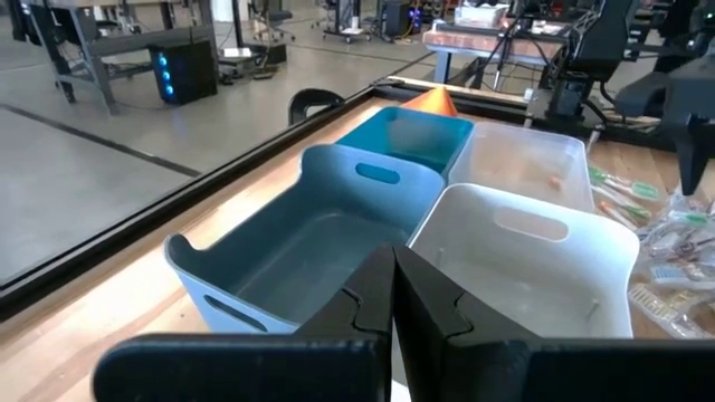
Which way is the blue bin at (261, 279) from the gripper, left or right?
Left

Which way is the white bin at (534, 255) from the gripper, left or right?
Right

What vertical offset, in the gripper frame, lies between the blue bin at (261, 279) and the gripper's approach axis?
4.4in down

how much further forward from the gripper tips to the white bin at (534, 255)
6.8in

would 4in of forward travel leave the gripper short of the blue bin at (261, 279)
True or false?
True

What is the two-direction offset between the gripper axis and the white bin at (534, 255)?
5.3in right, then 3.4in down

